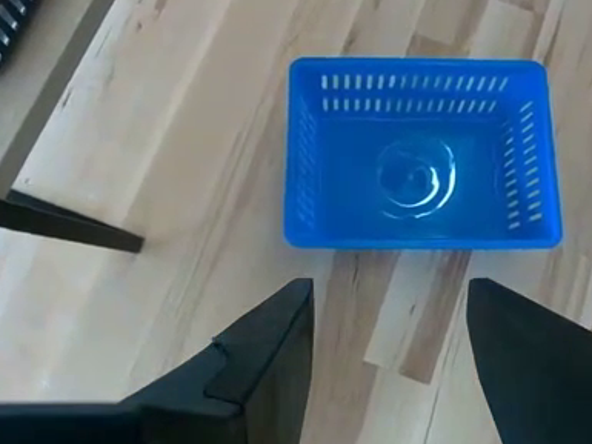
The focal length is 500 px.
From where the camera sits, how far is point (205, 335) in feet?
1.094

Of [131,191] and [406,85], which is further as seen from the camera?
[131,191]

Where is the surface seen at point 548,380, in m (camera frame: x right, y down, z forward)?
(0.037, 0.023, 0.069)

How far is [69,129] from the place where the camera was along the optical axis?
1.195 feet

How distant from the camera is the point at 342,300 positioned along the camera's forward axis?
32.8cm

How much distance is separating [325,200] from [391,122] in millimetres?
73

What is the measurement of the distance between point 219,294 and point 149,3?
8.74 inches

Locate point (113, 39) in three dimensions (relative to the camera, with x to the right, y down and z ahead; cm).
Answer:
(-13.2, -13.3, 37.7)

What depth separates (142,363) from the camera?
1.089 feet

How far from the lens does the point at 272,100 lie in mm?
359

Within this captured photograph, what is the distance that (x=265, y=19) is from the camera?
37.2 cm

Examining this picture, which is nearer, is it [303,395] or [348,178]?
[303,395]

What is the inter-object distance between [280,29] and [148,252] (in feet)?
0.608

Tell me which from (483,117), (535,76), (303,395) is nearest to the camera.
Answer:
(303,395)

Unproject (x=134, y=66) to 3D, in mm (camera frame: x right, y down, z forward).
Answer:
(-115, -112, 371)

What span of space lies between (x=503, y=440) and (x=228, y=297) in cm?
26.3

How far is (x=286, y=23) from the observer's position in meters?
0.370

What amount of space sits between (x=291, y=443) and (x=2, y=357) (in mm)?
317

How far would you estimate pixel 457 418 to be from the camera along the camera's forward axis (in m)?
0.311

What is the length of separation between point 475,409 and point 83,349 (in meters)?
0.254

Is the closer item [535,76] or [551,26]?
[535,76]

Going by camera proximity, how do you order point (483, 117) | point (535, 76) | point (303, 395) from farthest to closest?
point (483, 117) > point (535, 76) > point (303, 395)

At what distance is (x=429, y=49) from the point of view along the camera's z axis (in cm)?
35.8
